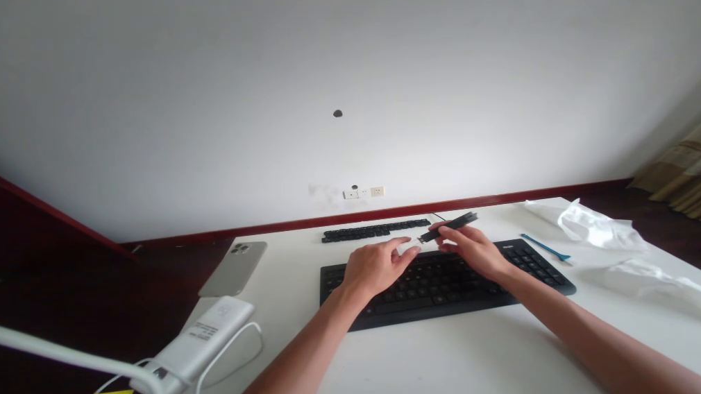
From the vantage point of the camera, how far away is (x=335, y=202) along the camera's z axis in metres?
1.466

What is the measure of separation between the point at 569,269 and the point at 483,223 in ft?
0.633

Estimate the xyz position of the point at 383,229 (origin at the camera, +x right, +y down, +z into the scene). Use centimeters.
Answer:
(8.2, 10.5, 51.5)

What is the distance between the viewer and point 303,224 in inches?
56.11

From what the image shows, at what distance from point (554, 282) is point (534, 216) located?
0.244 m

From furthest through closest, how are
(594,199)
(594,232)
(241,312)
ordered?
(594,199) → (594,232) → (241,312)

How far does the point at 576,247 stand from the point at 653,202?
1.955 metres

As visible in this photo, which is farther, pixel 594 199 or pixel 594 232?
pixel 594 199

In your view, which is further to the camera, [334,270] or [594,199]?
[594,199]

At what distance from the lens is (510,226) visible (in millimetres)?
470

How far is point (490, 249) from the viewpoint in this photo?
29.3 centimetres

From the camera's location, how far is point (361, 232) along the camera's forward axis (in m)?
0.518

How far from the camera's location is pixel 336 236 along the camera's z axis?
520 millimetres

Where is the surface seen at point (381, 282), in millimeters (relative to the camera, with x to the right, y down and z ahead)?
(47, 169, 307)

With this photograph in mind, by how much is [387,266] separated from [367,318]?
0.367 ft

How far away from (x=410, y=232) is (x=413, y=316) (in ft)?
0.780

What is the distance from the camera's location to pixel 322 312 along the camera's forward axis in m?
0.287

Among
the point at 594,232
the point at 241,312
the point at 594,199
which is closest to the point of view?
the point at 241,312

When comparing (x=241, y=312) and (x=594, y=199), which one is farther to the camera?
(x=594, y=199)

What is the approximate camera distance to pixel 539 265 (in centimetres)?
34.5

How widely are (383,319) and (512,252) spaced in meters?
0.295

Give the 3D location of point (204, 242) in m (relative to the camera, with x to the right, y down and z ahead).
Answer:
(-1.055, 0.441, 1.661)

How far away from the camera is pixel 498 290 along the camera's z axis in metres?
0.315
